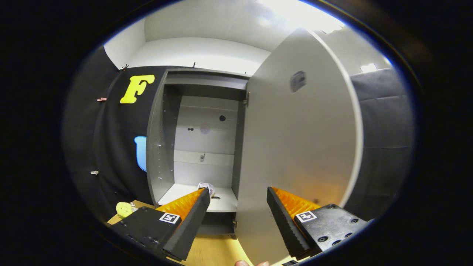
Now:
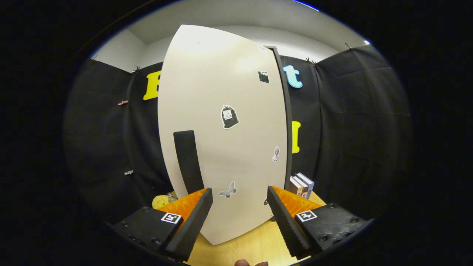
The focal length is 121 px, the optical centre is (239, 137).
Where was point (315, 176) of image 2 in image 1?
hidden
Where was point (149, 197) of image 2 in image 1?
[112, 201]
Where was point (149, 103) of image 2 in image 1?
[125, 107]
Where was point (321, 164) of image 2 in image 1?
hidden
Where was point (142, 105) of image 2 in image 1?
[117, 107]
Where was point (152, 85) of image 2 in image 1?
[131, 89]
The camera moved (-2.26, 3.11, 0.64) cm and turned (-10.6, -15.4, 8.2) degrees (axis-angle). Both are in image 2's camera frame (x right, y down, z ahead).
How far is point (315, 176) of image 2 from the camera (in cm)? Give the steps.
In image 1: hidden, so can't triangulate
Depth ~ 95.5 cm
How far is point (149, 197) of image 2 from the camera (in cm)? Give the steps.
In image 1: (112, 201)
Lens distortion: too large to triangulate
Depth ~ 67.5 cm
